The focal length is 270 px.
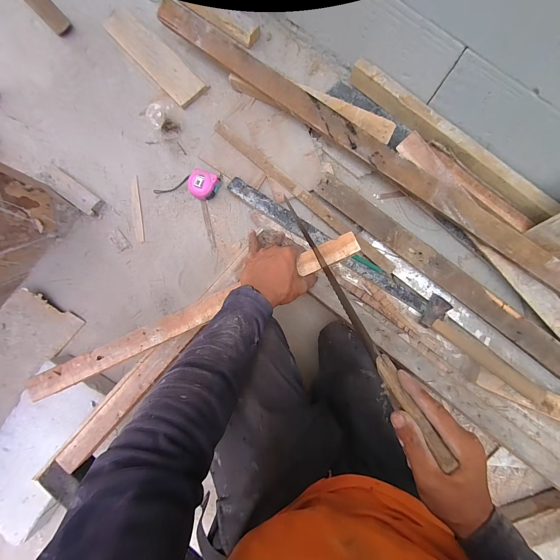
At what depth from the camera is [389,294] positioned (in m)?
0.711

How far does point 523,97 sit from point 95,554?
3.053 feet

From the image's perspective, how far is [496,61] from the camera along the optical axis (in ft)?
1.797

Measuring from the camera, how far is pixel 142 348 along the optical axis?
0.449 meters

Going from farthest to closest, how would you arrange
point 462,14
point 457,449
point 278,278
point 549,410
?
point 549,410, point 462,14, point 278,278, point 457,449

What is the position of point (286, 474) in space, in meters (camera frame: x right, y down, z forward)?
(0.010, 0.279, 0.392)

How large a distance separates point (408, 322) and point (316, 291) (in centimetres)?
34.5

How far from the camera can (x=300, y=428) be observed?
425 millimetres

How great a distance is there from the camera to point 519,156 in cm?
66.1

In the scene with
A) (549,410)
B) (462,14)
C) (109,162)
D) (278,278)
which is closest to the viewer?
(278,278)

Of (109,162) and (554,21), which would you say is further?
(109,162)

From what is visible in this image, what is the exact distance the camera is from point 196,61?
0.827m

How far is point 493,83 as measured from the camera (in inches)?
23.01

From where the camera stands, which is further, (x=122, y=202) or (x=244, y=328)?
(x=122, y=202)

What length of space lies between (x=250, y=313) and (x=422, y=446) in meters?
0.243

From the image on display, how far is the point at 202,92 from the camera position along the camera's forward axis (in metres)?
0.802

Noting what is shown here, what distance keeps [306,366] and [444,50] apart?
0.817m

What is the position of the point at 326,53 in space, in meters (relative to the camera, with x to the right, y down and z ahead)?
(0.136, -0.659, 0.792)

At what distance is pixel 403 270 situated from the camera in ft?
2.365

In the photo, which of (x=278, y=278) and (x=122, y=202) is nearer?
(x=278, y=278)

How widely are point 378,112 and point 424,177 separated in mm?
266

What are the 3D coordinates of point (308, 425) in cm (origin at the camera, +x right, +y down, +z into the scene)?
(4.6, 23.4, 43.7)

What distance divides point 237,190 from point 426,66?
55.1 cm
